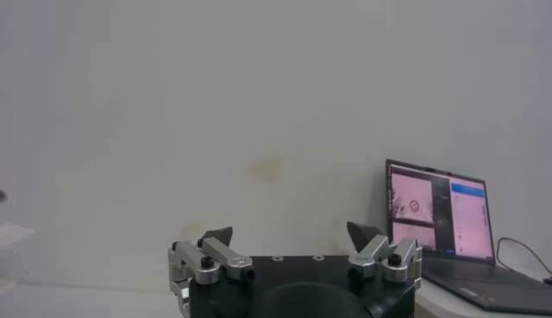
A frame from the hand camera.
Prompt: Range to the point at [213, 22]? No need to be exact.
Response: The point at [213, 22] sits about 66 cm away.

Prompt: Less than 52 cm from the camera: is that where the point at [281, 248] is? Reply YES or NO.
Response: NO

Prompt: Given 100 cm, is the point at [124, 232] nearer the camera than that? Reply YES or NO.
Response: YES

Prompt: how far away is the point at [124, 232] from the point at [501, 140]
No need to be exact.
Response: roughly 111 cm

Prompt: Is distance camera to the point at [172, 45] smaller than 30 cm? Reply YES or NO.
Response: NO

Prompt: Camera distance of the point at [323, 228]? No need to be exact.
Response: About 75 cm from the camera.

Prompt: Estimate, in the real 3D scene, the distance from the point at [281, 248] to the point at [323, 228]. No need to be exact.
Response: Roughly 12 cm.

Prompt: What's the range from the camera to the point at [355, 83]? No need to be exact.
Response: The camera is 76 cm from the point at [355, 83].

